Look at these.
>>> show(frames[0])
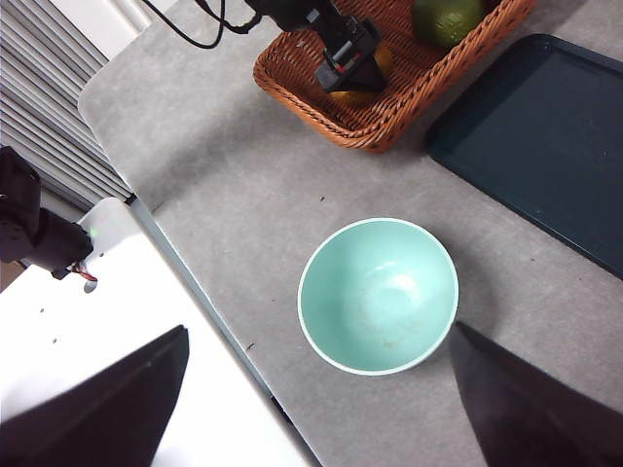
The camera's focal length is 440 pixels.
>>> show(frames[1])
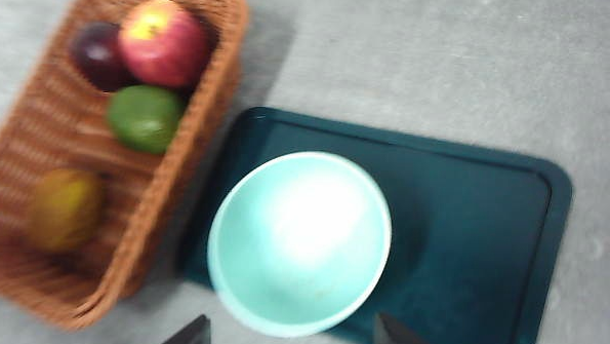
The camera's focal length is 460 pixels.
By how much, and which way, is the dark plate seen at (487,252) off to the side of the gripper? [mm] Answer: 134 mm to the right, roughly.
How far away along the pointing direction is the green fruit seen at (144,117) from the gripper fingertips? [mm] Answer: 268 mm.
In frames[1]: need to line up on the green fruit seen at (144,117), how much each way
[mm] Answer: Move the gripper 116 mm to the left and 14 mm up.
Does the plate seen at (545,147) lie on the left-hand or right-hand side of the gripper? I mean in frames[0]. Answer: Right.
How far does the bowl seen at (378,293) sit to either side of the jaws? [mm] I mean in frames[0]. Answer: 50 mm to the right or so.
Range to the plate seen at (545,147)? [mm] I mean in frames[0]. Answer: 375 mm.
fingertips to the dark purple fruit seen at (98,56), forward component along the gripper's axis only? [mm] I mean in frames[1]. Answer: Around 308 mm to go.
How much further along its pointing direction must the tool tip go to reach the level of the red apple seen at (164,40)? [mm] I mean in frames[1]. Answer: It's 287 mm.
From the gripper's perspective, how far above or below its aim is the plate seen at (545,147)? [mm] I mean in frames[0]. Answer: 4 mm up in the tool frame.
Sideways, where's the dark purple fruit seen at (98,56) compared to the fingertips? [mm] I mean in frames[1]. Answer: My estimate is 161 mm to the left.
